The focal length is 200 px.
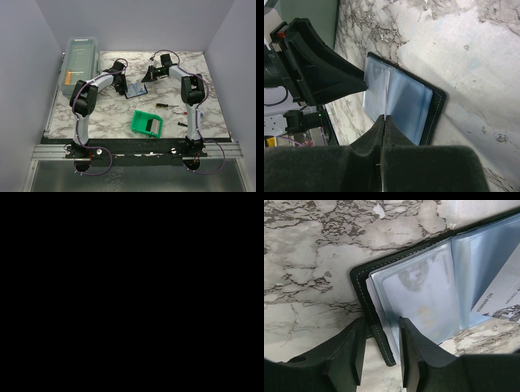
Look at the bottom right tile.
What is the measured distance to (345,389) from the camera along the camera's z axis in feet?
0.285

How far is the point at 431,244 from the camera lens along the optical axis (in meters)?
0.136

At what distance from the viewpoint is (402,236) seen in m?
0.129

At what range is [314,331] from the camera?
0.143 m

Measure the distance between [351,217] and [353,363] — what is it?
0.081 metres

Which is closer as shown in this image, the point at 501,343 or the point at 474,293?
the point at 474,293

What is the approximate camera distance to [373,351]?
175 mm

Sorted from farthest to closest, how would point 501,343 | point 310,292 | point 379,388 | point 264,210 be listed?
point 501,343 > point 379,388 > point 310,292 > point 264,210

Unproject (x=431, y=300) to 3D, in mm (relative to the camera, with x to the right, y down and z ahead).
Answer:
(31, 4, 155)

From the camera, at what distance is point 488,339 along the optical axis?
0.236 meters

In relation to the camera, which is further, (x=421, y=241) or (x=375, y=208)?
(x=421, y=241)

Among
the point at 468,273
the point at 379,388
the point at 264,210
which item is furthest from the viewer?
the point at 379,388

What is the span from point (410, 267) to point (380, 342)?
0.228 feet

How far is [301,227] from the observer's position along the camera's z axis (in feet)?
0.347

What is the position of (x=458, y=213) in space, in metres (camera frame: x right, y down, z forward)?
(0.046, -0.057, 0.135)

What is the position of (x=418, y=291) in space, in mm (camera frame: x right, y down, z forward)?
(20, -4, 146)

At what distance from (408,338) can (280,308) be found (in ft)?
0.278

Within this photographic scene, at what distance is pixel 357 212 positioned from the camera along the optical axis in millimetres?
112

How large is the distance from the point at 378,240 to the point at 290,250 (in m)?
0.052

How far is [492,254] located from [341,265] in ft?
0.370

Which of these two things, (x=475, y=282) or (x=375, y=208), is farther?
(x=475, y=282)

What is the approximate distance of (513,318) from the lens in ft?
0.571

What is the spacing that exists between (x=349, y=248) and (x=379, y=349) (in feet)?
0.307
